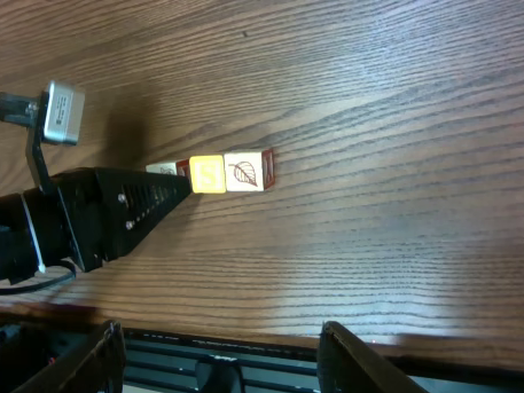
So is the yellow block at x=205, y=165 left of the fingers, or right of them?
Left, as far as I can tell.
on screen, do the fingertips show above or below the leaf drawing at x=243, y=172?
In the image, the fingertips are below the leaf drawing at x=243, y=172.
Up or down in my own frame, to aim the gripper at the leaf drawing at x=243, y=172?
For pointing at the leaf drawing at x=243, y=172, the required vertical shift in gripper coordinates is down.
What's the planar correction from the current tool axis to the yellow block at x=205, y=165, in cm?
The gripper should go 1.2 cm to the left and 2.3 cm down.
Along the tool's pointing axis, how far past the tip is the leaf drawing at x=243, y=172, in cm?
Roughly 19.5 cm ahead of the tips.
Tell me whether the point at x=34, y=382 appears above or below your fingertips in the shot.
The point at x=34, y=382 appears below the fingertips in the shot.
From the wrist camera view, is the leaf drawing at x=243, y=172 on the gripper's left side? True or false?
false
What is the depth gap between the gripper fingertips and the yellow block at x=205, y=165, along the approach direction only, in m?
Close to 0.209 m.
